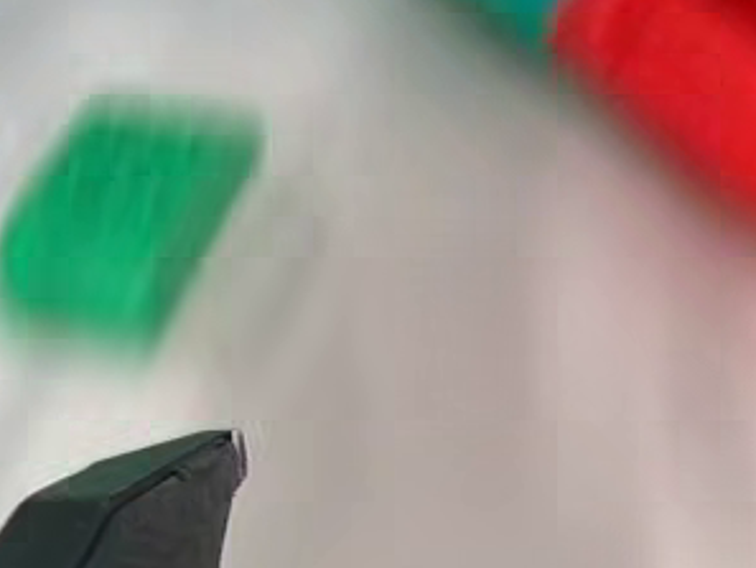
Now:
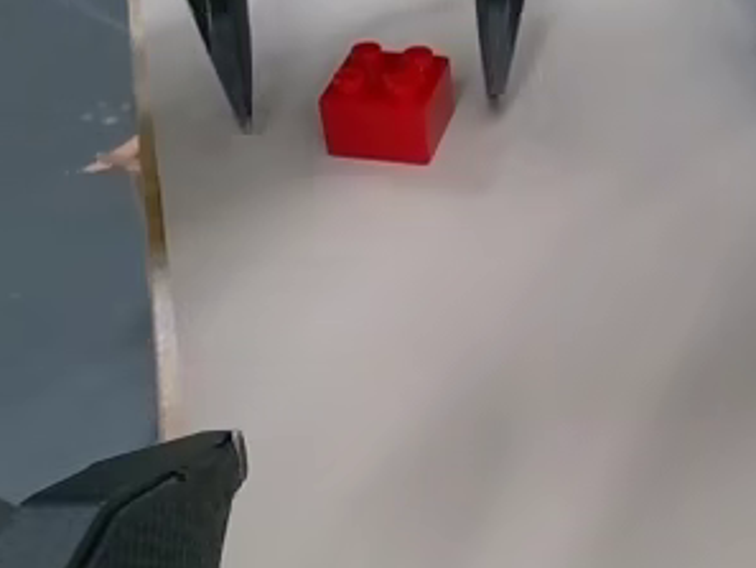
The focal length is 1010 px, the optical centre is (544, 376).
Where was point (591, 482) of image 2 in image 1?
hidden
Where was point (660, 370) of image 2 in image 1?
hidden
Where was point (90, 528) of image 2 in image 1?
on the gripper
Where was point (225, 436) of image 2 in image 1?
on the gripper
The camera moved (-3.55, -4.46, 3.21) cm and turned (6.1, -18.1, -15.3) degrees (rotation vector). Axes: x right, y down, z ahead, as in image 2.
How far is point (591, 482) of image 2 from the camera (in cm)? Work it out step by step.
Same point in image 1: hidden, so can't triangulate
Estimated depth ~ 21.9 cm
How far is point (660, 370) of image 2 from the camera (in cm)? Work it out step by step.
Same point in image 1: hidden, so can't triangulate
Estimated depth ~ 24.0 cm
